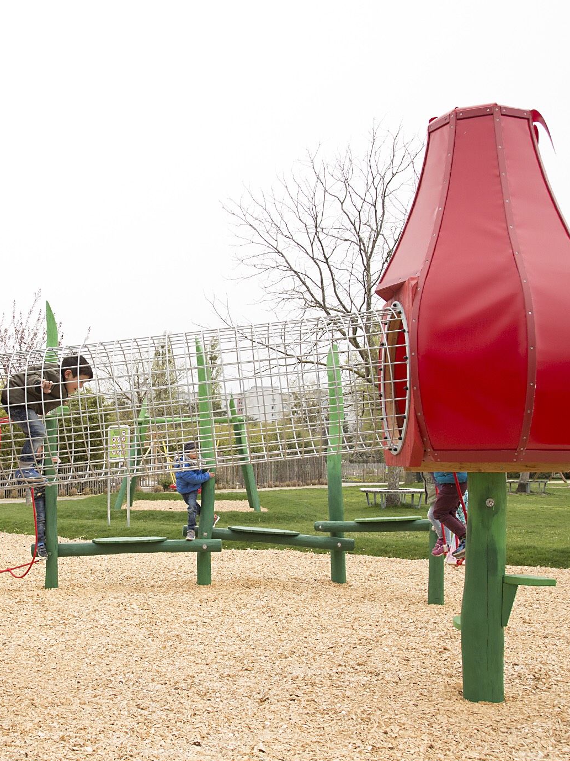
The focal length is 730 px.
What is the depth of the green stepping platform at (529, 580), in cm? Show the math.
Endpoints: (502, 579), (556, 581)
Real size ≈ 30.7 cm
Apparent size = √((556 − 502)² + (581 − 579)²) = 54 px
Depth = focal length × real size / apparent size = 730 × 30.7 / 54 = 415.0 cm
